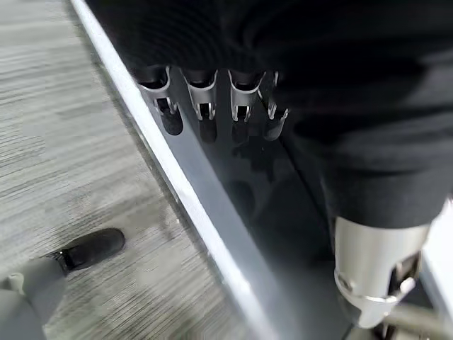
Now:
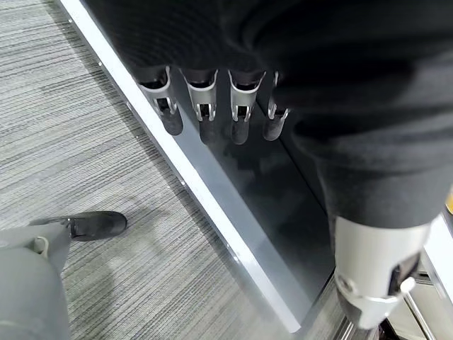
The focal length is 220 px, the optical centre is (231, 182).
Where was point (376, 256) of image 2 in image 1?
on the gripper
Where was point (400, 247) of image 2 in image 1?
on the gripper
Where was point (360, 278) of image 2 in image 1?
on the gripper
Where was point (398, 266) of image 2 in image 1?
on the gripper
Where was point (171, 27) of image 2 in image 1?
on the gripper
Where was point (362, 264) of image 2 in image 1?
on the gripper
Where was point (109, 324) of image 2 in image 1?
out of view
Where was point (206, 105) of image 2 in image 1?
on the gripper
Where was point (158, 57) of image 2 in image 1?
on the gripper
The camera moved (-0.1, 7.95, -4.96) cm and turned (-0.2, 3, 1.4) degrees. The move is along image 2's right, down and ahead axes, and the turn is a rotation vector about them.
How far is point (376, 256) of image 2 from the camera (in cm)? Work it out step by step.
In image 1: it moves with the camera, so can't triangulate
Depth ≈ 6.7 cm
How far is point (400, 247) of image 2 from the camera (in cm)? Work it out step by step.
In image 1: it moves with the camera, so can't triangulate
Depth ≈ 6.3 cm
